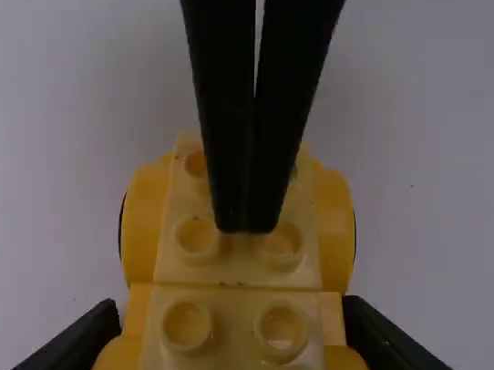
Relative to where the gripper currently aims, the yellow lego car @ (232, 272) lies 0 centimeters right and 3 centimeters up.
By my estimate, the yellow lego car @ (232, 272) is 6 centimeters from the camera.
